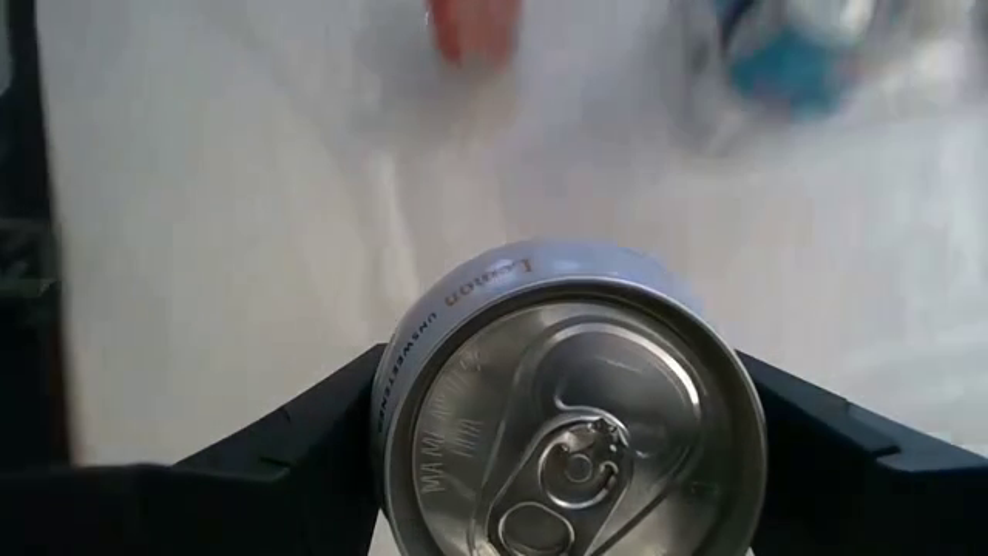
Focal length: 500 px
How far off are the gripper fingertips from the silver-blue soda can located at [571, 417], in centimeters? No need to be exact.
4 centimetres
